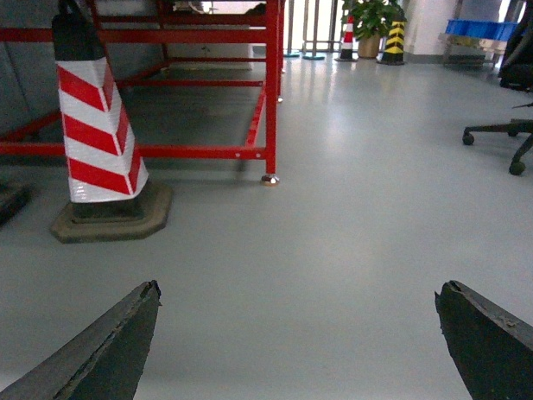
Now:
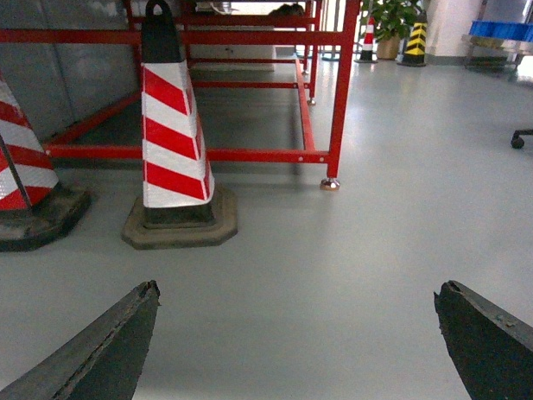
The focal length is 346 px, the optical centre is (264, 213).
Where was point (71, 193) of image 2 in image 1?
[6, 189]
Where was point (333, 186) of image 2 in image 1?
[272, 181]
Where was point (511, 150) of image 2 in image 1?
[461, 146]
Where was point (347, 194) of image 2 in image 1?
[286, 190]
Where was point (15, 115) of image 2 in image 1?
out of view
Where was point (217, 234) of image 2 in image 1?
[142, 228]
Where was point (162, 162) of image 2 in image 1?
[85, 158]
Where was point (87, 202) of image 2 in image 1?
[24, 198]
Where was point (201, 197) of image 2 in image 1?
[127, 192]
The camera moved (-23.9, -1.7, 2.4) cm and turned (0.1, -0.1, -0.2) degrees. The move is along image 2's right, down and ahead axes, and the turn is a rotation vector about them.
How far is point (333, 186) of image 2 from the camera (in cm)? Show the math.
Match in image 1: (272, 181)
Lens distortion: small
With the camera's turn undone = (272, 181) rotated by (-0.1, 0.1, 0.2) degrees = (273, 182)
Parallax in x = 273 - 333 = -60 px
Pixels from centre = 273 - 264 = 9 px
Depth = (focal length · move right - pixels from centre · move ahead) / parallax = (346 · (-23.9) - 9 · 2.4) / (-60) = (-8269.4 - 21.6) / (-60) = -8291 / (-60) = 138.2 cm
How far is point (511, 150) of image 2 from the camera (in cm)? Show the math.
Match in image 1: (461, 146)
Lens distortion: small
With the camera's turn undone = (461, 146) rotated by (-0.1, 0.1, 0.2) degrees = (462, 147)
Parallax in x = 462 - 511 = -49 px
Pixels from centre = 462 - 264 = 198 px
Depth = (focal length · move right - pixels from centre · move ahead) / parallax = (346 · (-23.9) - 198 · 2.4) / (-49) = (-8269.4 - 475.2) / (-49) = -8744.6 / (-49) = 178.5 cm
